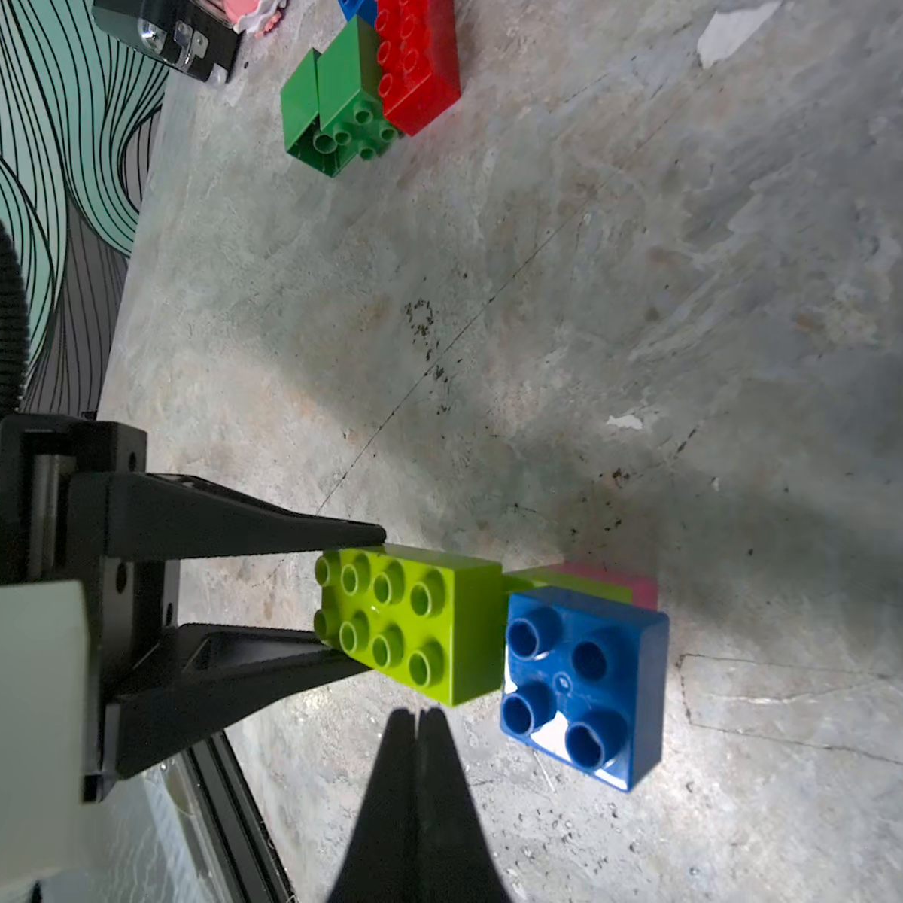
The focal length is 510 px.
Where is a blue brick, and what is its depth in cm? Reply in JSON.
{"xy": [585, 675], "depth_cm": 10.7}
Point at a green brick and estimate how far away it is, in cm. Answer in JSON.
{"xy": [415, 606], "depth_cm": 13.4}
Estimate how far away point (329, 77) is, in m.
0.245
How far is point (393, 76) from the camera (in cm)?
22.7
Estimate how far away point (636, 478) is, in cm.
16.2
